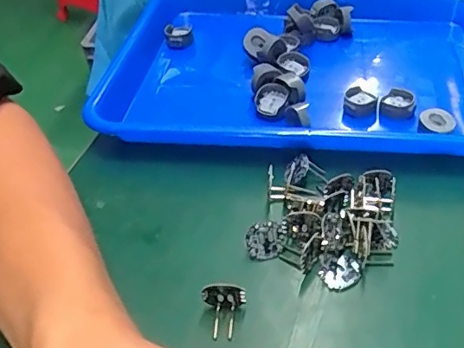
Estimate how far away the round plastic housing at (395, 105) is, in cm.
42.6
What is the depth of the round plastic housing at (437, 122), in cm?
40.3
